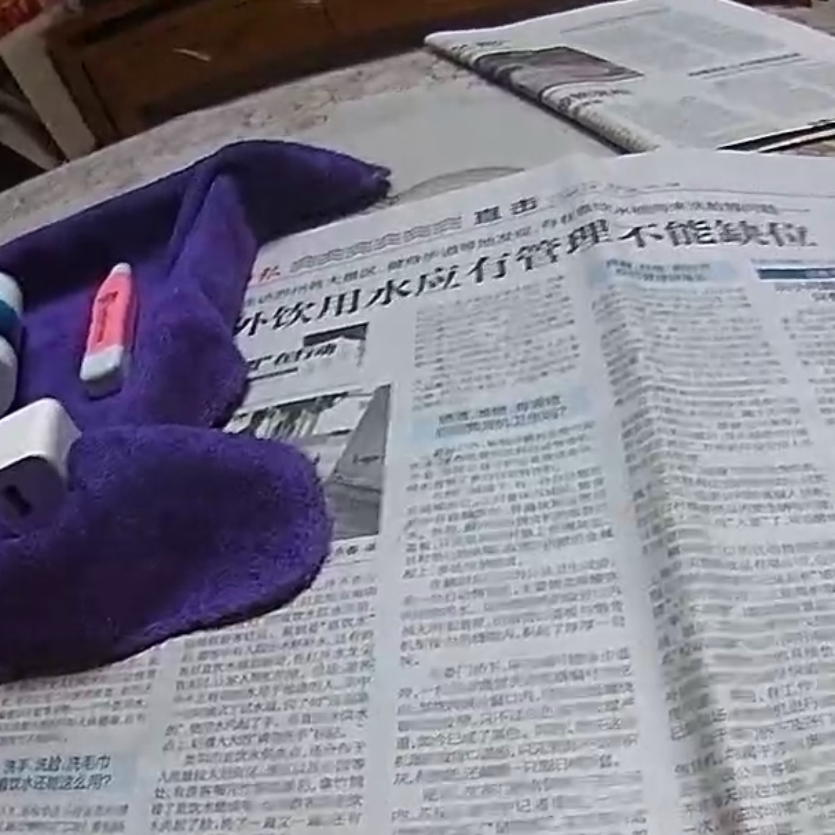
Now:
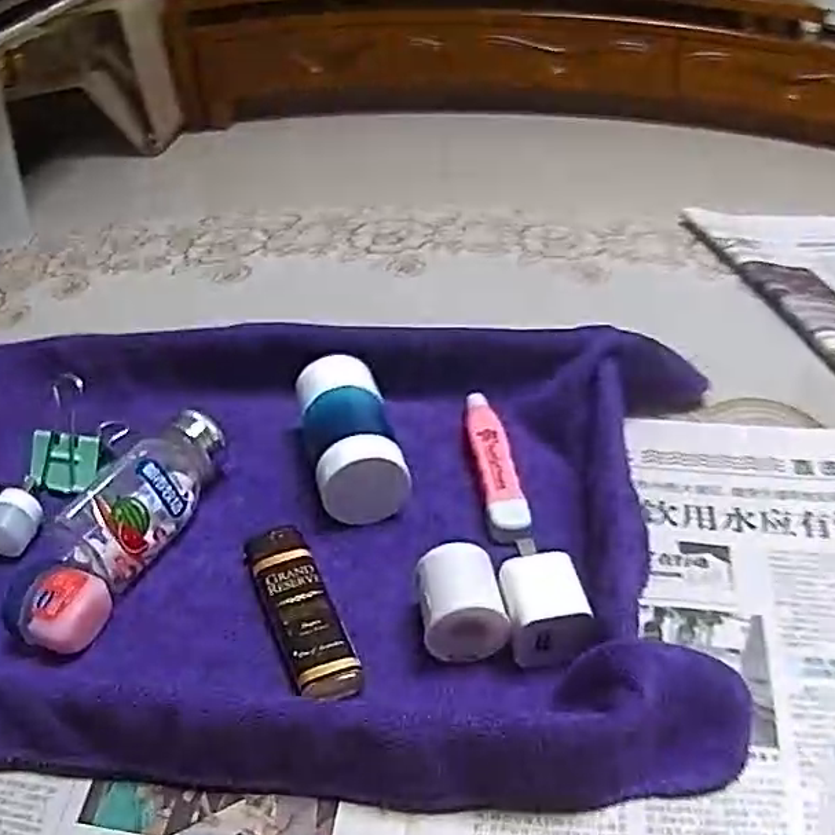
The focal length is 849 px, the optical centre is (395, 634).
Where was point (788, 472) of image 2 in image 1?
[467, 226]
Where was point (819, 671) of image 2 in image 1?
[460, 428]
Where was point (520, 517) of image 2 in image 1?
[109, 362]
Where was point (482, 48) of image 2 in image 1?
out of view
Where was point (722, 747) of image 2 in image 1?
[277, 546]
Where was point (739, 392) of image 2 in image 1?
[435, 173]
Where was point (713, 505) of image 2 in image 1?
[360, 287]
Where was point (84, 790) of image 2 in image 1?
out of view
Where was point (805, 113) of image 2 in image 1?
out of view
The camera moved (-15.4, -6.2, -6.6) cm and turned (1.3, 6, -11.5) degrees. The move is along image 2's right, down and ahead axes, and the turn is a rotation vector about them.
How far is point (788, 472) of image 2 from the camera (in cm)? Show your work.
Same point in image 1: (467, 226)
Lens distortion: too large to triangulate
Depth ≈ 35.2 cm
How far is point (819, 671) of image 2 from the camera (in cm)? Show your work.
Same point in image 1: (460, 428)
Lens distortion: too large to triangulate
Depth ≈ 28.9 cm
